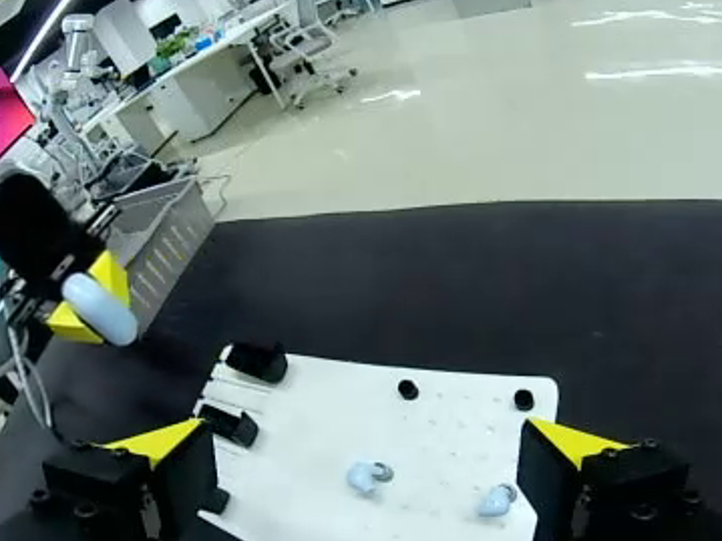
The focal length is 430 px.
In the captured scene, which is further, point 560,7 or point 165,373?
point 560,7

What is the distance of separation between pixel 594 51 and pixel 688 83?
735 millimetres

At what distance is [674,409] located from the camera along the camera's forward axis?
0.198 meters

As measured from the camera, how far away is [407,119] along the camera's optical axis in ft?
7.779

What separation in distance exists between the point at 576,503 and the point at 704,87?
2431 mm

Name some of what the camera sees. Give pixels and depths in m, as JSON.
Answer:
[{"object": "glossy light floor", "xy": [706, 71], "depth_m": 1.569}]

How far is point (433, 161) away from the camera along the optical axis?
1956 millimetres

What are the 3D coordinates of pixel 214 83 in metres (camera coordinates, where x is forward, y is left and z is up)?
(3.761, 1.466, 1.853)

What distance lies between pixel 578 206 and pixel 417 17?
4.603m

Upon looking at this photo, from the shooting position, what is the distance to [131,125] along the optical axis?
3.838 metres

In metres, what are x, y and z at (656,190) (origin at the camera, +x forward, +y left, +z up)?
(1.249, -1.060, 0.298)

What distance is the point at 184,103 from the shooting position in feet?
11.814

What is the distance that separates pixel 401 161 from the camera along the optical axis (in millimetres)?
2075

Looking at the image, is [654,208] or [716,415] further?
[654,208]

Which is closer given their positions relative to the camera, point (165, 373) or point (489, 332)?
point (489, 332)

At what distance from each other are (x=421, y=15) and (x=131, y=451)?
16.198 ft

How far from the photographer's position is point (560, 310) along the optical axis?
0.932 ft

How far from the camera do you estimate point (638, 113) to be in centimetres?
156.7
